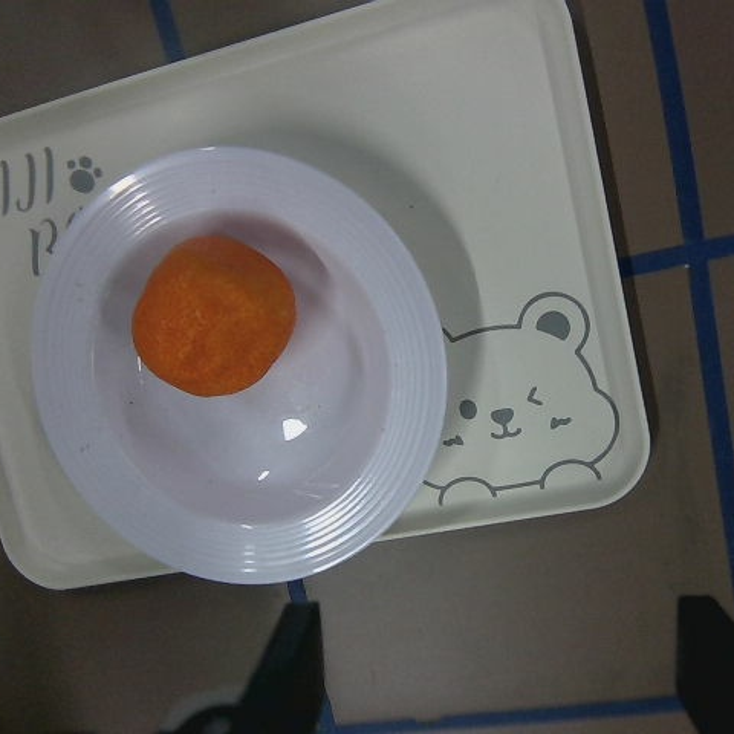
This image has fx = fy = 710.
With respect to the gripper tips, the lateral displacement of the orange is 11 centimeters to the left.
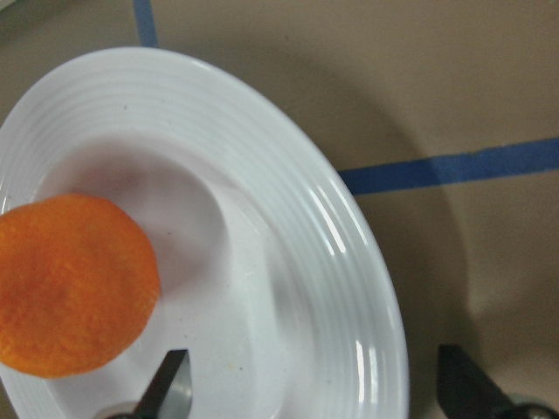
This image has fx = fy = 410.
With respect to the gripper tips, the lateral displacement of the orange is 8 centimeters to the left.
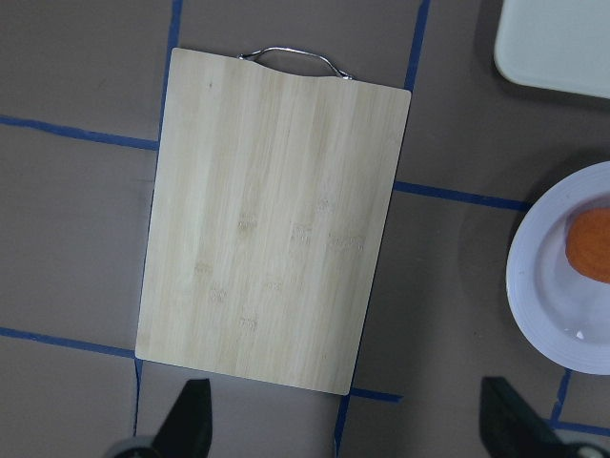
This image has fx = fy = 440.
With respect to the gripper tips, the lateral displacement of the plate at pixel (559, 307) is 25 centimeters to the right.
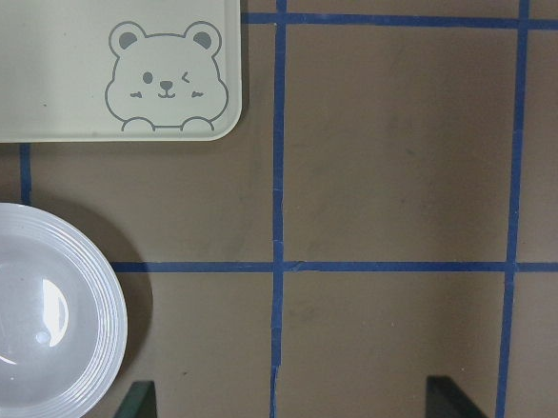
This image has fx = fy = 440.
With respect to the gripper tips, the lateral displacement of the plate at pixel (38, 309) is 22 centimeters to the left.
